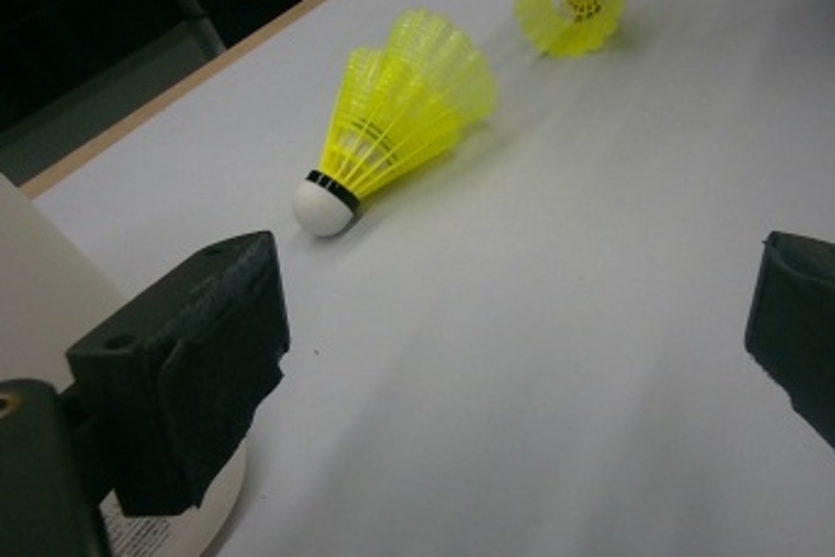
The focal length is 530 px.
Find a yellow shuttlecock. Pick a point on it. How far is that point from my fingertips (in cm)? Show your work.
Where the fingertips would meet: pixel (526, 287), depth ≈ 11.2 cm
Yellow shuttlecock: pixel (568, 15), depth ≈ 32.3 cm
Forward = object depth - fingertip depth = 32.3 - 11.2 = 21.1 cm
Right of the fingertips ≈ 4.5 cm
Down from the fingertips ≈ -16.3 cm
Total distance = sqrt(forward^2 + right^2 + down^2) = sqrt(21.1^2 + 4.5^2 + (-16.3)^2) = 27.0 cm
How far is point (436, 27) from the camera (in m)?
0.25
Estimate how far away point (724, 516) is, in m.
0.13
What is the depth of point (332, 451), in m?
0.17
